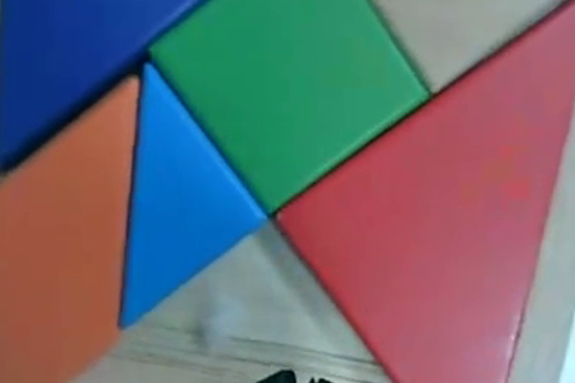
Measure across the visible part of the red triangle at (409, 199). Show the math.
Physical size ≈ 4.6 cm
Endpoints: (326, 179), (542, 233)
Apparent size = sqrt((542 - 326)^2 + (233 - 179)^2) = 223 px
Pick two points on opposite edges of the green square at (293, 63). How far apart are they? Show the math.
Physical size ≈ 3.9 cm
Endpoints: (205, 130), (372, 6)
Apparent size = sqrt((372 - 205)^2 + (130 - 6)^2) = 208 px
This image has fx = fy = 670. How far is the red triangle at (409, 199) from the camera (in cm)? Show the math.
Distance = focal length * physical size / apparent size = 670 * 4.6 / 223 = 13.8 cm
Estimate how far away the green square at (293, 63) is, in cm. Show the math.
Distance = focal length * physical size / apparent size = 670 * 3.9 / 208 = 12.6 cm
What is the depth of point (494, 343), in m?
0.14
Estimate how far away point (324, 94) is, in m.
0.13
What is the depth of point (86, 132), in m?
0.13
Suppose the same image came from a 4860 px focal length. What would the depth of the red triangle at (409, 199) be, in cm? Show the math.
Distance = focal length * physical size / apparent size = 4860 * 4.6 / 223 = 100.3 cm
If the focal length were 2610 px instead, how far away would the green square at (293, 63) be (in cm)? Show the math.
Distance = focal length * physical size / apparent size = 2610 * 3.9 / 208 = 48.9 cm
